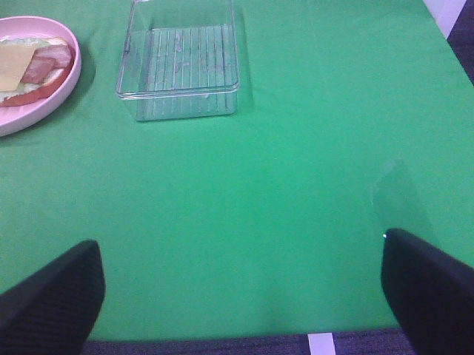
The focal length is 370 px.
Q1. How far is the fingertip position from the plate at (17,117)? (in inches)
A1. 14.9 inches.

